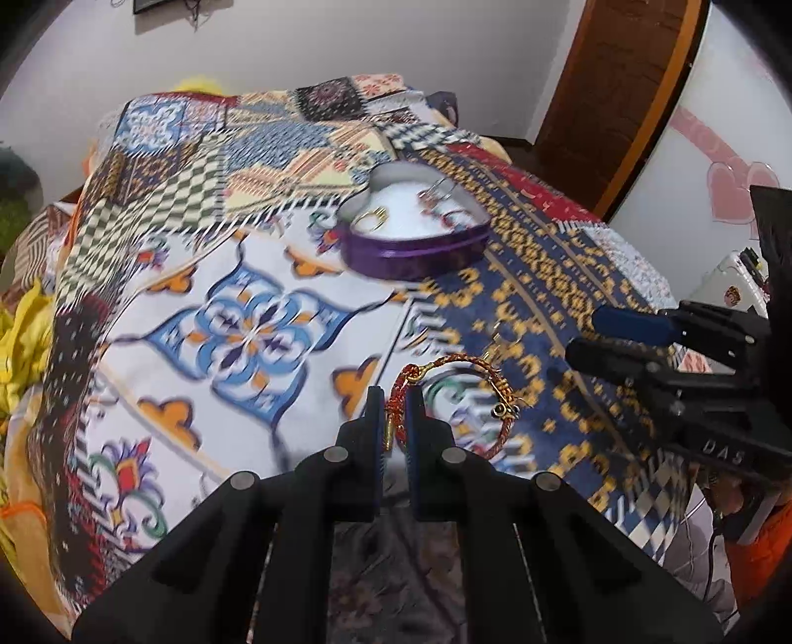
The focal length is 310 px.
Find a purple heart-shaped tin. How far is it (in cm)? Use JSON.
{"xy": [416, 248], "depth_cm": 17.3}
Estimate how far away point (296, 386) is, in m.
0.13
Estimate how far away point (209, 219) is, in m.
0.20
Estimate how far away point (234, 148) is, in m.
0.25
